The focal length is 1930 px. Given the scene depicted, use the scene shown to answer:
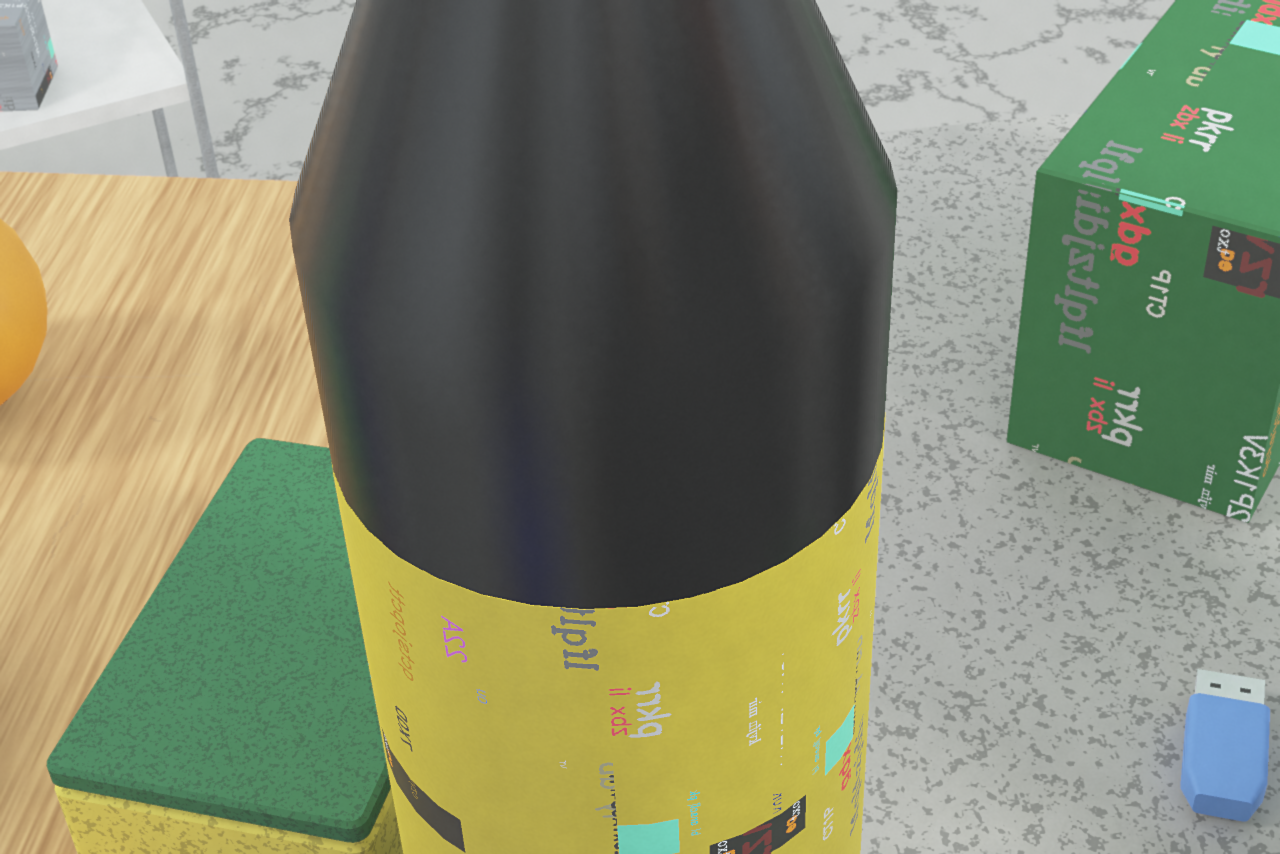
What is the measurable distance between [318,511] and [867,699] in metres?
0.169

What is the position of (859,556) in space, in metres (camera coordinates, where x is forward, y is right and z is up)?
(0.258, 0.029, -0.017)

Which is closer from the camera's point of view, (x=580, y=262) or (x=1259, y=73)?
(x=580, y=262)

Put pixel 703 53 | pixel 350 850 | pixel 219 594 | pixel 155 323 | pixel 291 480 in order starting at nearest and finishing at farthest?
pixel 703 53 → pixel 350 850 → pixel 219 594 → pixel 291 480 → pixel 155 323

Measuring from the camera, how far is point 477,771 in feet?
0.865

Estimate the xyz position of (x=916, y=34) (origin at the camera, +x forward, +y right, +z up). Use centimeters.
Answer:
(209.2, 30.0, 42.5)

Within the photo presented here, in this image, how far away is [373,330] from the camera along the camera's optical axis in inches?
8.69

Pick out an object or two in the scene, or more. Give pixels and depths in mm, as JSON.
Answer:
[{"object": "sponge", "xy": [239, 689], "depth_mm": 380}]

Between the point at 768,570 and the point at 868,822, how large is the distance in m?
0.172

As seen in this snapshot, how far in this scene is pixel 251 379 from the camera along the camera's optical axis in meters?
0.514

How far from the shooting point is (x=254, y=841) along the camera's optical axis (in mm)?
364

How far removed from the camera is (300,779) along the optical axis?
362 millimetres

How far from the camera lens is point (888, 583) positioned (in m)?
0.450

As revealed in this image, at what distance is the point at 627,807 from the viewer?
261 millimetres

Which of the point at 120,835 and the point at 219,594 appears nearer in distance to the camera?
the point at 120,835

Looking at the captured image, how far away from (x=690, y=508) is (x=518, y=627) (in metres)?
0.029

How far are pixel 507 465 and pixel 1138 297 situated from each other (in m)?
0.254

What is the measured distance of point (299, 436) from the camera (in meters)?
0.495
